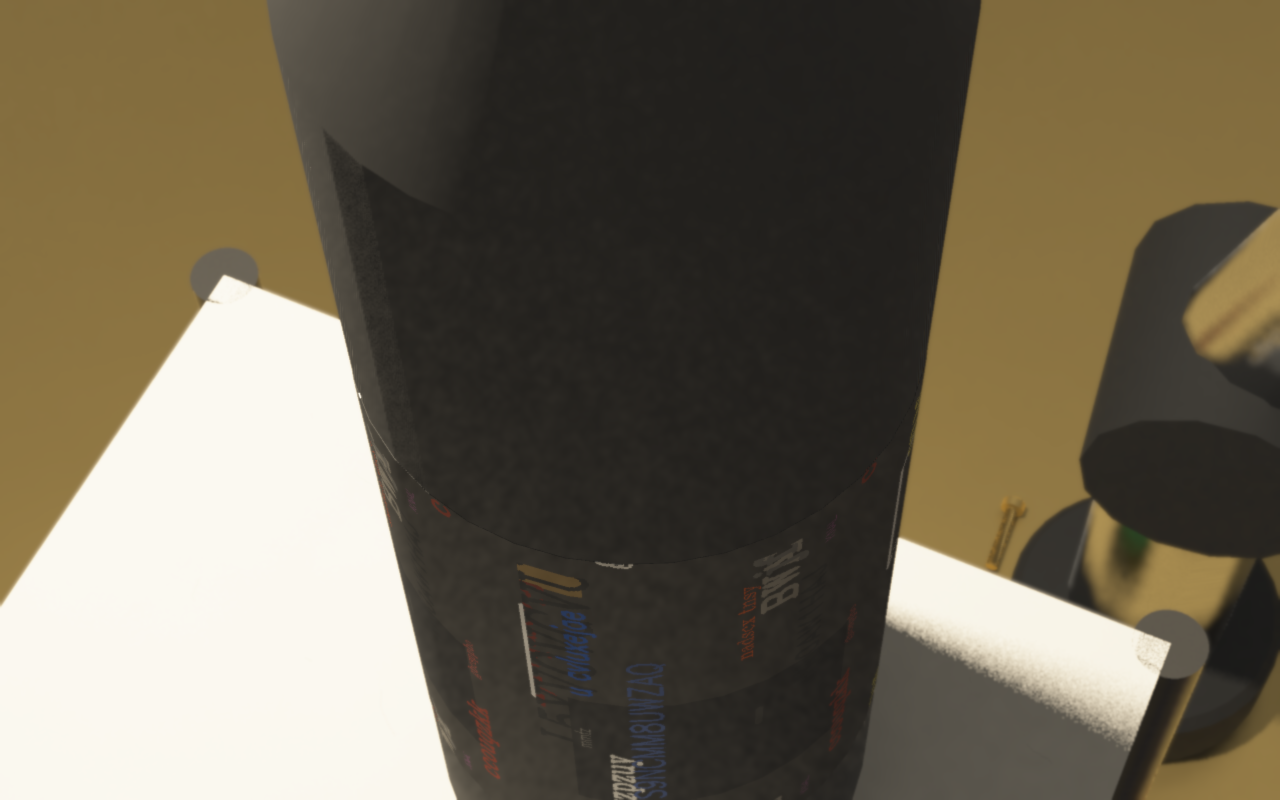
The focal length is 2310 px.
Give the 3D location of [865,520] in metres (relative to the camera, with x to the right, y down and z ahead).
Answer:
(0.034, 0.018, 0.349)

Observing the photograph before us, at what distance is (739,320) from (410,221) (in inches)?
1.61

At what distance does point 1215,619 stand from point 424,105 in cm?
65.3

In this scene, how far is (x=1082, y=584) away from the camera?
874 millimetres

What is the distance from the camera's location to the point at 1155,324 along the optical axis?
743 mm

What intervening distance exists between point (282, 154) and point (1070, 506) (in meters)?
0.400

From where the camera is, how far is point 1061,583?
35.77 inches

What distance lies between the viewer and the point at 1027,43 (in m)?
1.098

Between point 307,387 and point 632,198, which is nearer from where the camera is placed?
point 632,198

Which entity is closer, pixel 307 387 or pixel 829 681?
pixel 829 681

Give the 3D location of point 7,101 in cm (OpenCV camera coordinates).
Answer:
(-29.9, -14.1, 109.2)

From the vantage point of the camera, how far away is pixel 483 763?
41.7cm

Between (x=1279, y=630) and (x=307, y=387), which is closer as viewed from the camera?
(x=307, y=387)

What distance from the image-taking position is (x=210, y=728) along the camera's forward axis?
1.583 feet

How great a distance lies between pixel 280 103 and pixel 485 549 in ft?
2.572

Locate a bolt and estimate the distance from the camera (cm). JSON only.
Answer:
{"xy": [1011, 512], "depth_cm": 95.7}

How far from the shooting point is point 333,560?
1.649ft

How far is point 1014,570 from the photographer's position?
0.916m
